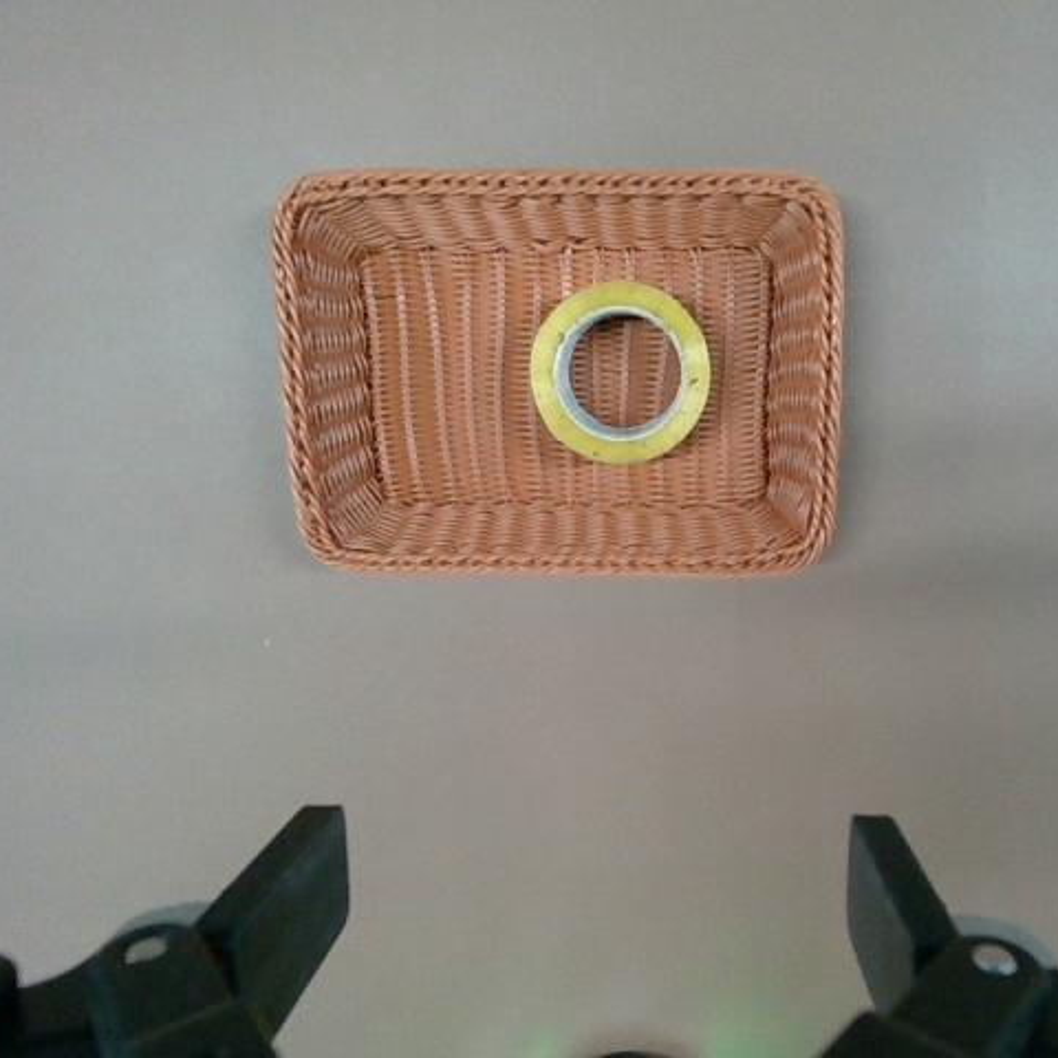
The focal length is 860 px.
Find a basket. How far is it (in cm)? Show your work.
Location: (417, 276)
Endpoints: (283, 368), (841, 374)
Apparent size = √((841 - 283)² + (374 - 368)²) = 558 px
Physical size ≈ 34.5 cm
Distance = focal length × physical size / apparent size = 860 × 34.5 / 558 = 53.2 cm
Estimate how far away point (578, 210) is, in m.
0.524
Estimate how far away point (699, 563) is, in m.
0.549
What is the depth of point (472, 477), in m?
0.597
